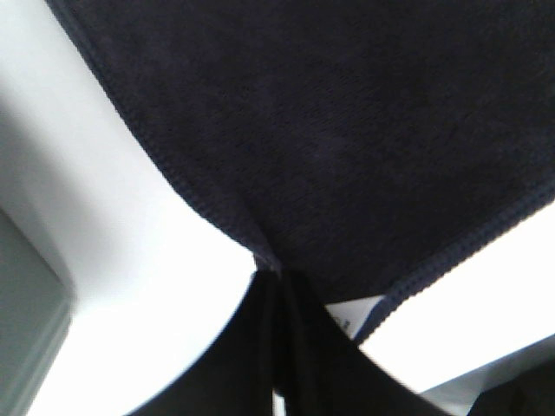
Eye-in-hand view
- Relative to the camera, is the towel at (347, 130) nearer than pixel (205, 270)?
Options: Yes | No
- Yes
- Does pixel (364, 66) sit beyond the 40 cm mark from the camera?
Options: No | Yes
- No
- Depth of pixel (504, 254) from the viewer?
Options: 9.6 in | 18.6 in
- 9.6 in
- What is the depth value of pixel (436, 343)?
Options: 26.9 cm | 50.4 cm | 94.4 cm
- 26.9 cm
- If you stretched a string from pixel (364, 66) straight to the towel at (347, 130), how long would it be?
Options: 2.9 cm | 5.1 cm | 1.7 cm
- 2.9 cm
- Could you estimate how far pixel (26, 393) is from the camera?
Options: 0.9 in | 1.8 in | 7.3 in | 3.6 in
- 7.3 in
